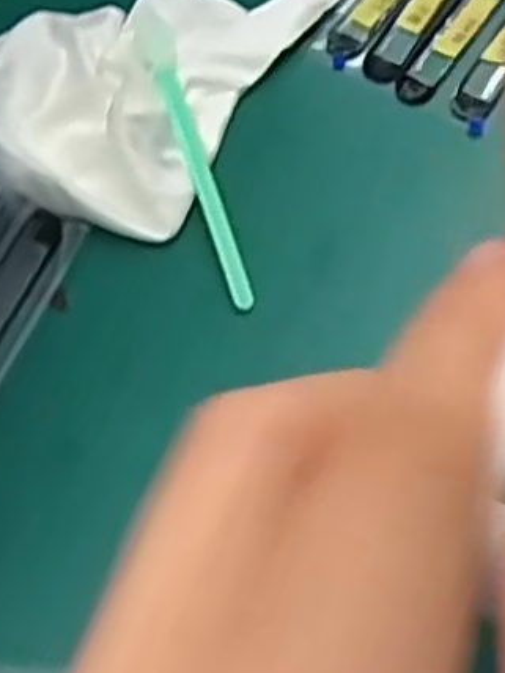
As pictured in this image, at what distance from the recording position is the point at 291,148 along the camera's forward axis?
34.1cm

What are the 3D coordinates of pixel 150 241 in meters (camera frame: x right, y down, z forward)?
(-0.036, -0.034, 0.330)

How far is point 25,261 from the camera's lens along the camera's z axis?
32.3 cm

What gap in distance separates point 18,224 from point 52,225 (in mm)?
12

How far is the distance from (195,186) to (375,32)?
3.85 inches

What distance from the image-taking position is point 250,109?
34.7 cm

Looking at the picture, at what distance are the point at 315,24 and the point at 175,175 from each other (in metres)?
0.088

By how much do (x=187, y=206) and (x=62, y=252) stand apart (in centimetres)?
4.5

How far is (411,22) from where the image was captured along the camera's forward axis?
0.354 meters

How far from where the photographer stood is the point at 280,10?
357 mm

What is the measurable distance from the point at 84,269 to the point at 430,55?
15.4cm

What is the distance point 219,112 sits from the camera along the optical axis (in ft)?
1.121

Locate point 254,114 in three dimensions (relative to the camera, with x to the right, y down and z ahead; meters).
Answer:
(0.000, -0.084, 0.347)

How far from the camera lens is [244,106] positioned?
0.348 m

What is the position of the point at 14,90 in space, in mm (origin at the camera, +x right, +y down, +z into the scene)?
(-88, -91, 344)

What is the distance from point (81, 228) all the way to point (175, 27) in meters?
0.093

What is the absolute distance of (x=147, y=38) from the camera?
0.351 m

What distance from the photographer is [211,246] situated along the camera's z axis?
328 millimetres
